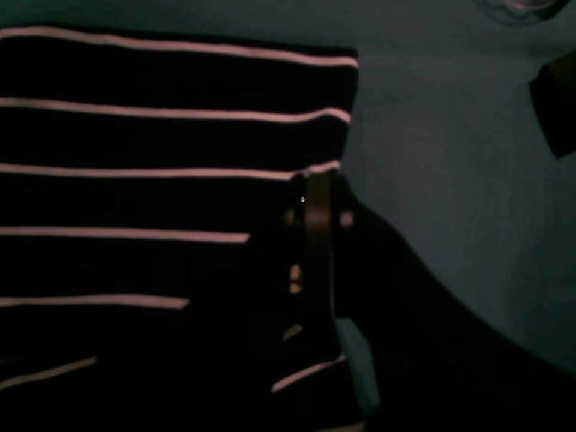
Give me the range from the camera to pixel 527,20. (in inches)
approximately 5.5 in
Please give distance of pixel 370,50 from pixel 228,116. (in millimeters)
approximately 68 mm
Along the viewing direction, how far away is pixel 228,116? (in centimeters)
approximately 13.4 cm
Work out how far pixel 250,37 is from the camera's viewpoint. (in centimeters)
approximately 13.8 cm
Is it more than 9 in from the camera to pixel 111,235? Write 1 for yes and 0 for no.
0
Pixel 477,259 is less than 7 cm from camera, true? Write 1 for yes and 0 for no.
0
